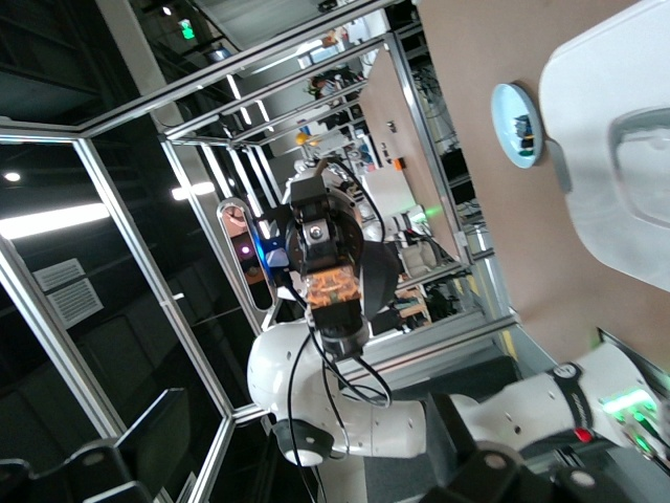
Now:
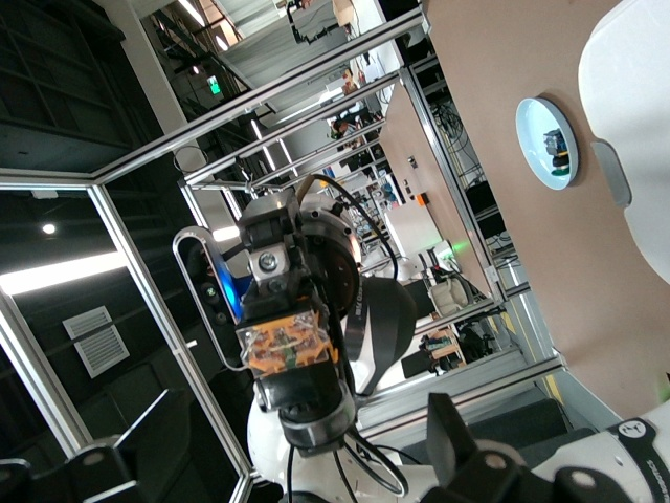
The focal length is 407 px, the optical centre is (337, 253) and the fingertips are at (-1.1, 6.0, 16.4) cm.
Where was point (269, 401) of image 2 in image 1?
[314, 323]
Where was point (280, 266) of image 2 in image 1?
[324, 235]
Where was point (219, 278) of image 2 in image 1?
[253, 239]
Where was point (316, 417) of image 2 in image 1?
[347, 334]
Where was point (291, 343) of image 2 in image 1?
[335, 286]
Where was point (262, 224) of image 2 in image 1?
[309, 205]
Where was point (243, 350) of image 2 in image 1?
[303, 290]
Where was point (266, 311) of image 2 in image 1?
[320, 265]
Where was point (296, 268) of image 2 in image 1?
[333, 237]
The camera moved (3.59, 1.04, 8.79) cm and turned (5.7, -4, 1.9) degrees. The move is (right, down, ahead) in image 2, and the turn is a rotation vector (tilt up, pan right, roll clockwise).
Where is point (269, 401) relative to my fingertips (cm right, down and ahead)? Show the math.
Match in image 1: (314, 323)
Lens distortion: small
Corrected for the turn = (314, 323) rotated by (-5.7, 4, -1.9) degrees = (345, 366)
Disparity in x = 345 − 269 = 76 px
Pixels from centre = 345 − 337 = 8 px
Depth = (focal length × move right − pixels from centre × move ahead) ÷ disparity = (407 × 3.59 − 8 × 8.79) ÷ 76 = (1461.13 − 70.32) ÷ 76 = 1390.81 ÷ 76 = 18.3 cm
Right of the camera = (x − centre x) × depth ÷ focal length = (269 − 337) × 18.3 ÷ 407 = -3.1 cm
Down from the camera = (y − centre y) × depth ÷ focal length = (401 − 253) × 18.3 ÷ 407 = 6.7 cm
Offset = (right, down, depth) − fingertips = (-3.1, 6.7, 18.3) − (-1.1, 6.0, 16.4) = (-2.0, 0.7, 1.9) cm
Would closing now pinch that exact spot? no
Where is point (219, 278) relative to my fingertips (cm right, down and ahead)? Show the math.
Match in image 1: (253, 239)
Lens distortion: small
Corrected for the turn = (253, 239) rotated by (-5.7, 4, -1.9) degrees = (282, 282)
Disparity in x = 282 − 219 = 63 px
Pixels from centre = 282 − 337 = -55 px
Depth = (focal length × move right − pixels from centre × move ahead) ÷ disparity = (407 × 3.59 − (-55) × 8.79) ÷ 63 = (1461.13 − (-483.45)) ÷ 63 = 1944.58 ÷ 63 = 30.9 cm
Right of the camera = (x − centre x) × depth ÷ focal length = (219 − 337) × 30.9 ÷ 407 = -9.0 cm
Down from the camera = (y − centre y) × depth ÷ focal length = (278 − 253) × 30.9 ÷ 407 = 1.9 cm
Offset = (right, down, depth) − fingertips = (-9.0, 1.9, 30.9) − (-1.1, 6.0, 16.4) = (-7.9, -4.1, 14.5) cm
Would closing now pinch that exact spot? no
